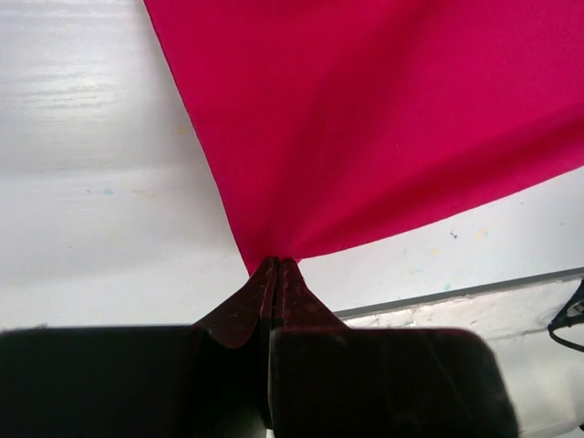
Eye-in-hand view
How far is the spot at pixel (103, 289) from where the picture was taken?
That's 21.7cm.

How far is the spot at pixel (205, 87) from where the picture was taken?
That's 16.0cm.

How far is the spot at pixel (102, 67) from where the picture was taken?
That's 14.5cm.

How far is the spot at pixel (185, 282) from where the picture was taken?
That's 23.1cm.

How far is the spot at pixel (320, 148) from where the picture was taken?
That's 19.2cm.

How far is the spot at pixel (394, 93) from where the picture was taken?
That's 18.5cm.

